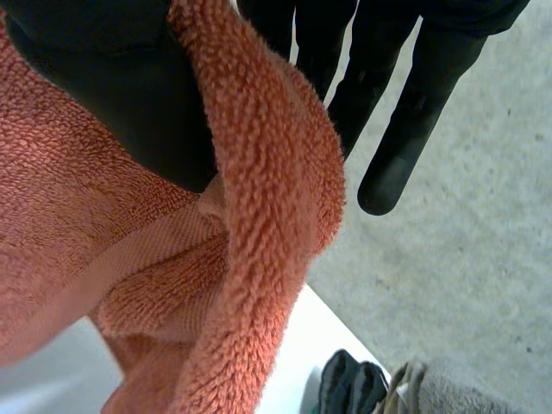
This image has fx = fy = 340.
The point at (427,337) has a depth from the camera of 23.5 in.
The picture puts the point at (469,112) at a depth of 21.2 in.
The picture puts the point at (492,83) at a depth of 20.7 in.
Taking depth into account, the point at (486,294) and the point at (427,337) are 4.9 in apart.
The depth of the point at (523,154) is 20.5 in.
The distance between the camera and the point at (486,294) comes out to 22.0 in.
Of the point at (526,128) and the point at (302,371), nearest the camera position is the point at (302,371).
